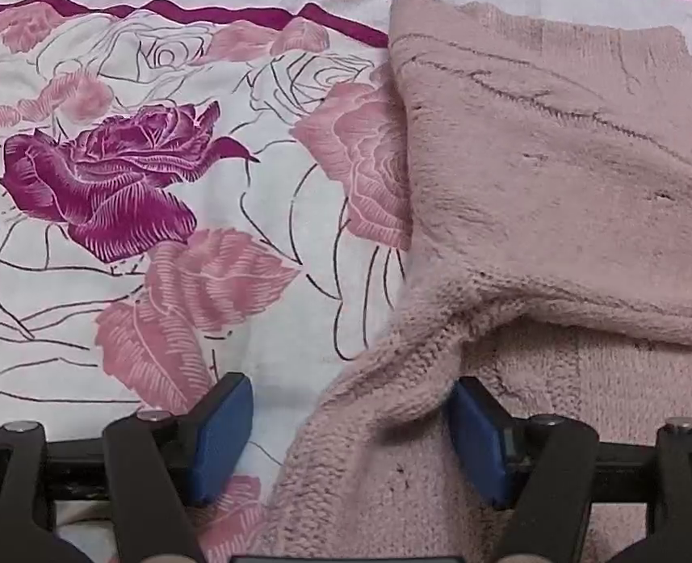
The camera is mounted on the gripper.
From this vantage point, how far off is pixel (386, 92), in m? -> 0.236 metres.
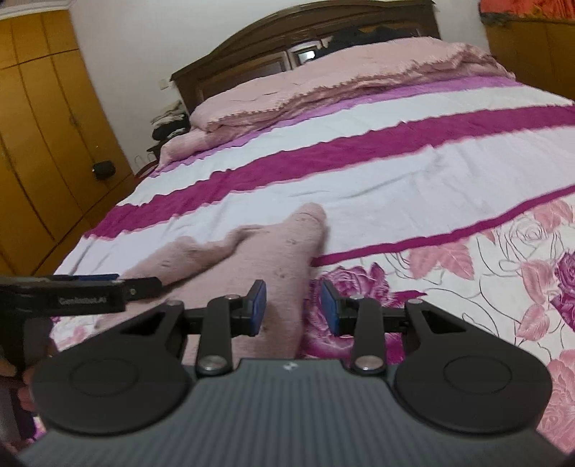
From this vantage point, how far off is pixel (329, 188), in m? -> 0.385 metres.
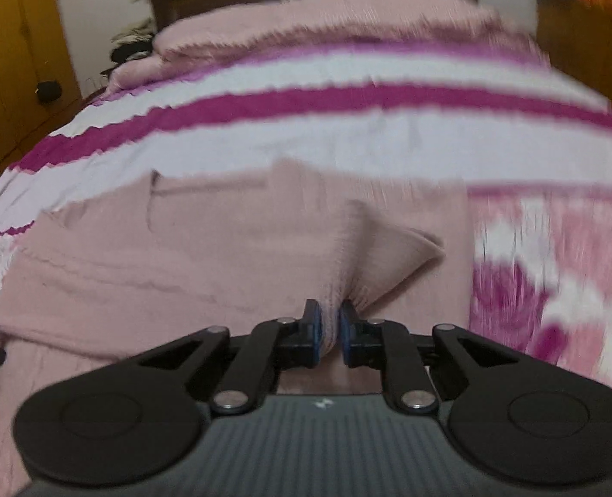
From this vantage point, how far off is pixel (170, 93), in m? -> 0.725 metres.
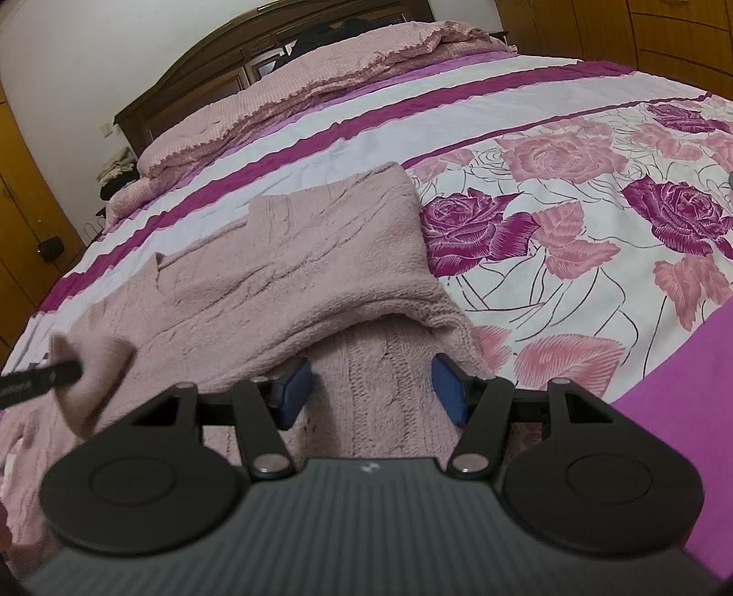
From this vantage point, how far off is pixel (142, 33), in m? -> 1.335 metres.
